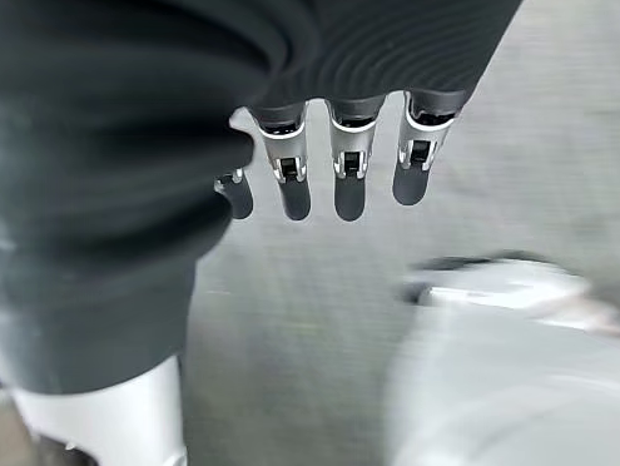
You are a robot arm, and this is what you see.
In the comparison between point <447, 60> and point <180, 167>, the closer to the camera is point <180, 167>.
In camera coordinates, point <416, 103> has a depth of 12.7 cm.
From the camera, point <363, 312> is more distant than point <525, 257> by 10.0 cm.
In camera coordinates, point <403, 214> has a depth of 62.7 cm.
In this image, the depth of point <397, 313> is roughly 63.0 cm.
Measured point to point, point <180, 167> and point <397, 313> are 61.2 cm apart.
